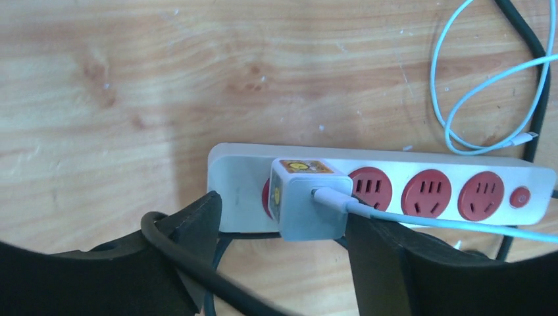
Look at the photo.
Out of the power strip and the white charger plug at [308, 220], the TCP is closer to the white charger plug.
